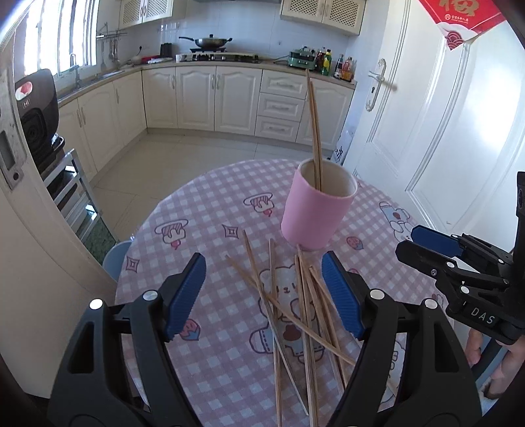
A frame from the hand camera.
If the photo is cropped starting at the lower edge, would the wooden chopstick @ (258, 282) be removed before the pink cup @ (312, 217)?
Yes.
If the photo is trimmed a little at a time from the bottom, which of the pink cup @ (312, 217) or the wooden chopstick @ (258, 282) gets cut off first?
The wooden chopstick.
